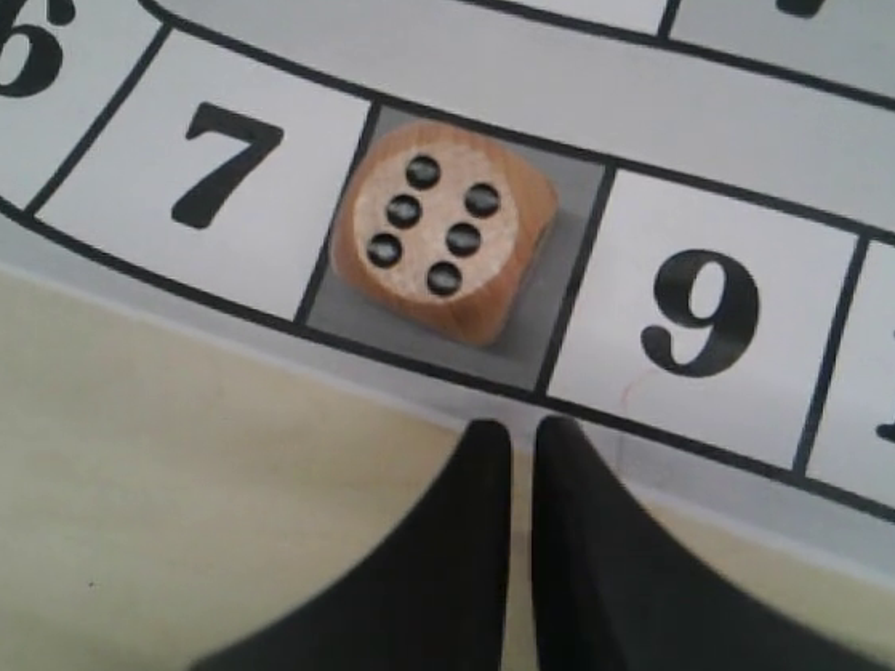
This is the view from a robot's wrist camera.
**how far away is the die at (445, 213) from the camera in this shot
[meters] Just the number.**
0.116

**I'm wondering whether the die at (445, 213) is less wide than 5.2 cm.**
Yes

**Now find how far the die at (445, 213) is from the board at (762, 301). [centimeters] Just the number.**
6.2

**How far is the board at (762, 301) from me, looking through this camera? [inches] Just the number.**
5.5

